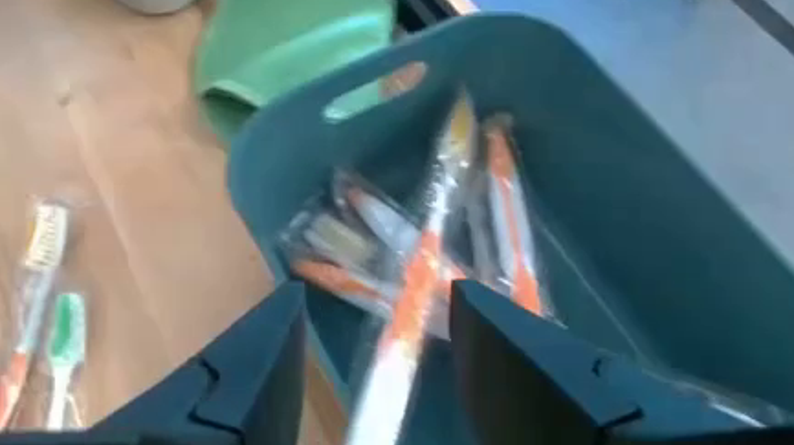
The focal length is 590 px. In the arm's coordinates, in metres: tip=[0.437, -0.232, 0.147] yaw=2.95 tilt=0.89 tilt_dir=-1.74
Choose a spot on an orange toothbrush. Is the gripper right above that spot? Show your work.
Orange toothbrush: pixel (402, 326)
Going straight down, the gripper lands at: (370, 401)
Offset right in the image ≈ 0.011 m
Offset up in the image ≈ 0.026 m
Image right, in the arm's axes = (cos(yaw), sin(yaw)) = (cos(2.95), sin(2.95)) = (-0.982, 0.190)
Image up, in the arm's axes = (-sin(yaw), cos(yaw)) = (-0.190, -0.982)
Move = offset right · image right + offset up · image up = 0.011 · (-0.982, 0.190) + 0.026 · (-0.190, -0.982) = (-0.016, -0.023) m
Target = tip + move = (0.437, -0.232) + (-0.016, -0.023) = (0.421, -0.255) m
Length of the move = √((-0.016)² + (-0.023)²) = 0.028 m
Lined up (within 0.02 m)? 0.028 ≥ 0.02, so no
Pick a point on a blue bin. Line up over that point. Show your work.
Blue bin: pixel (686, 237)
Going straight down, the gripper lands at: (370, 401)
Offset right in the image ≈ 0.114 m
Offset up in the image ≈ 0.057 m
Image right, in the arm's axes = (cos(yaw), sin(yaw)) = (cos(2.95), sin(2.95)) = (-0.982, 0.190)
Image up, in the arm's axes = (-sin(yaw), cos(yaw)) = (-0.190, -0.982)
Move = offset right · image right + offset up · image up = 0.114 · (-0.982, 0.190) + 0.057 · (-0.190, -0.982) = (-0.123, -0.034) m
Target = tip + move = (0.437, -0.232) + (-0.123, -0.034) = (0.314, -0.266) m
Length of the move = √((-0.123)² + (-0.034)²) = 0.128 m
Lined up before moving (within 0.02 m)? 0.128 ≥ 0.02, so no
